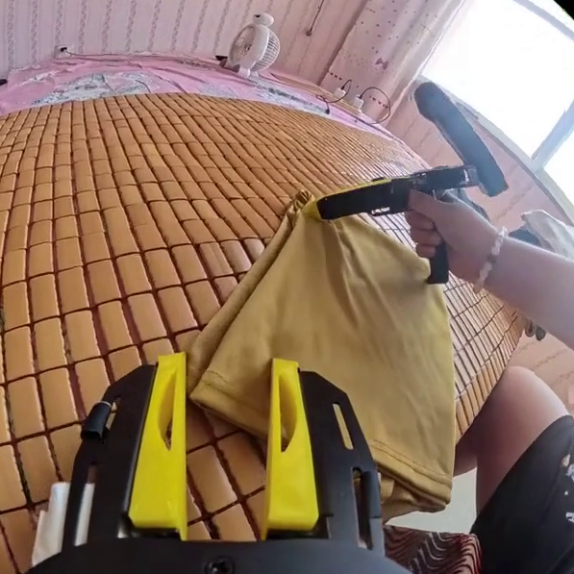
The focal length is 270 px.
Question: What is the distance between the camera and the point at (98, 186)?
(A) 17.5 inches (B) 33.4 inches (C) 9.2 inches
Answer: C

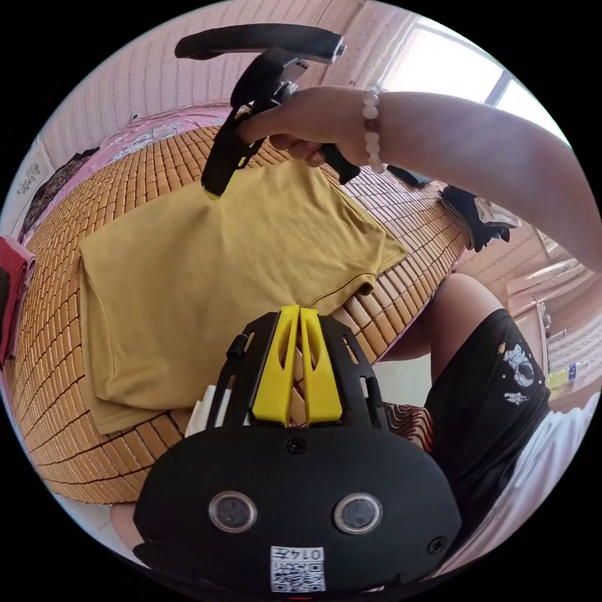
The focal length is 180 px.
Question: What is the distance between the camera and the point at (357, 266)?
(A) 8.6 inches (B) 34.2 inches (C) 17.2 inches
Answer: A

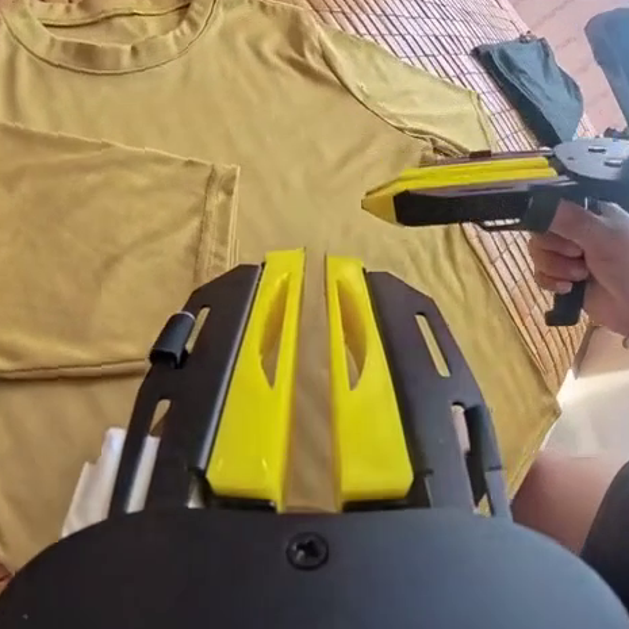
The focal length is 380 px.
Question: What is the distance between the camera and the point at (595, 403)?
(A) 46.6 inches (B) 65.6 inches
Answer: A

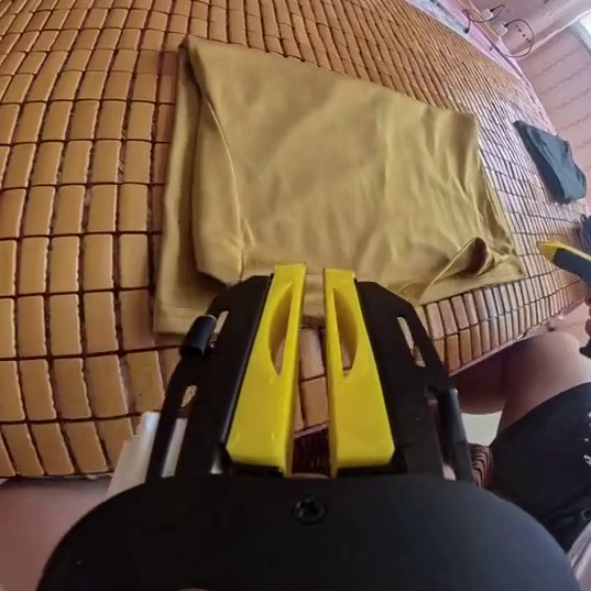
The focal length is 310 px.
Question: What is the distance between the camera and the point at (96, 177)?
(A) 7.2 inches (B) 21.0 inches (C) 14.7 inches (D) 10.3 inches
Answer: A

